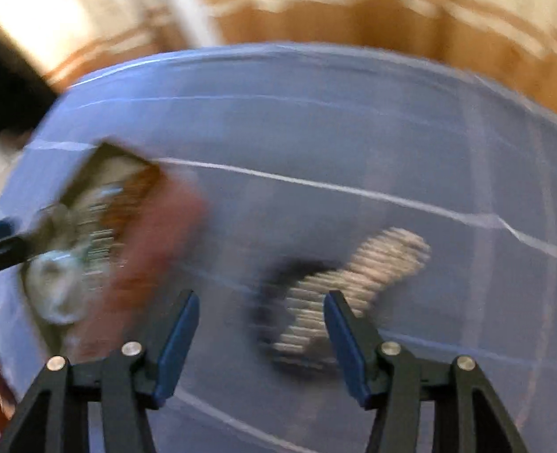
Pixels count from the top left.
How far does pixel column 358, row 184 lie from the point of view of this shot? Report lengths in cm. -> 20.2 cm.
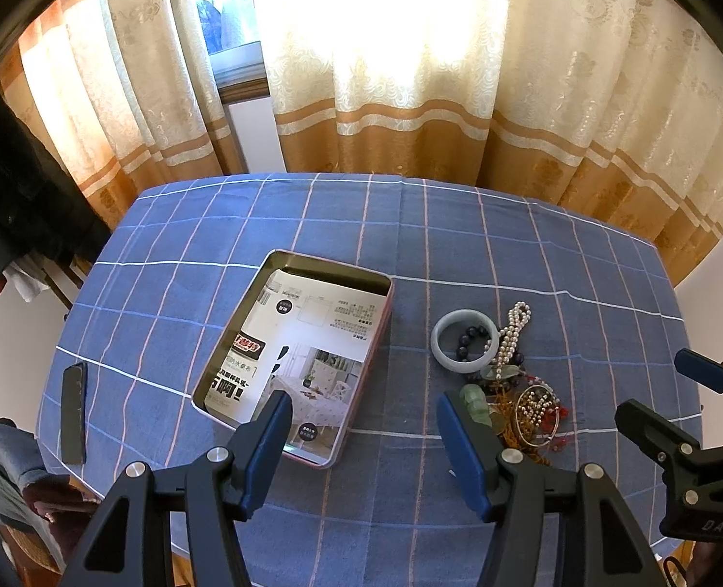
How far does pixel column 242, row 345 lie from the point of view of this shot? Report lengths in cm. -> 31.1 cm.
